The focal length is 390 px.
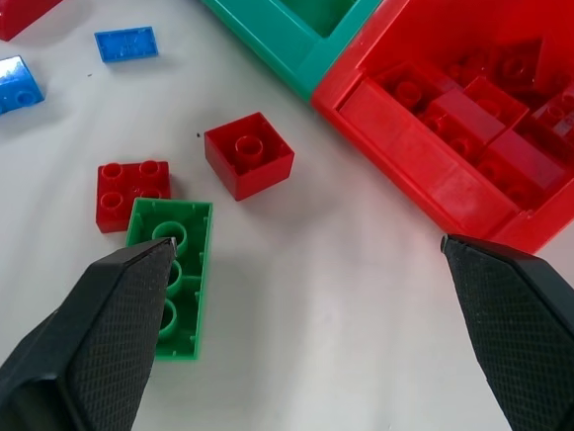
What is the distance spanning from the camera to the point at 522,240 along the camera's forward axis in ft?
0.499

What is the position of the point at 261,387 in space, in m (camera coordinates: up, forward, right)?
(-0.066, 0.150, -0.010)

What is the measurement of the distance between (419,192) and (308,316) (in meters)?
0.076

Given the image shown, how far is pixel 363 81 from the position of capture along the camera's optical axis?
0.611ft

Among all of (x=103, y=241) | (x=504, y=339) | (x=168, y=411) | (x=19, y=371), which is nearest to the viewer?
(x=19, y=371)

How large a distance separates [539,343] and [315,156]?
0.159 meters

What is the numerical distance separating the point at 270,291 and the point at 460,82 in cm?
15.8

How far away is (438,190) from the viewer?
176 millimetres

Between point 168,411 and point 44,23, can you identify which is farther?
point 44,23

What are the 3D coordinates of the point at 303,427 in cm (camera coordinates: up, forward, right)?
(-7.9, 14.5, 0.6)

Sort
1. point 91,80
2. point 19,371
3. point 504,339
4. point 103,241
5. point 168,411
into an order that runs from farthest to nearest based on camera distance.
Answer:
point 91,80 → point 103,241 → point 168,411 → point 504,339 → point 19,371

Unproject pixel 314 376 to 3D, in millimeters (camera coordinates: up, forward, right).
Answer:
(-64, 154, 11)

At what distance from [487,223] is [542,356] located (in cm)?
11.0

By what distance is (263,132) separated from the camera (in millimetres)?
192

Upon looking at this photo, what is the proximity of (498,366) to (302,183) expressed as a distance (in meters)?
0.137

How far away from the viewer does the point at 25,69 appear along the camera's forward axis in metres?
0.195

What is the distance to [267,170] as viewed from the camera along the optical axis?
0.182 metres

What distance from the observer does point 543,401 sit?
0.211 feet

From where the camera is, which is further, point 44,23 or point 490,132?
point 44,23

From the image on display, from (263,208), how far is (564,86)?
18.5 cm

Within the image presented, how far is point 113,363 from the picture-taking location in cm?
6.6

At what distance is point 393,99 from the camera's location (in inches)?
7.19

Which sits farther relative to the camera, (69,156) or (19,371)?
(69,156)
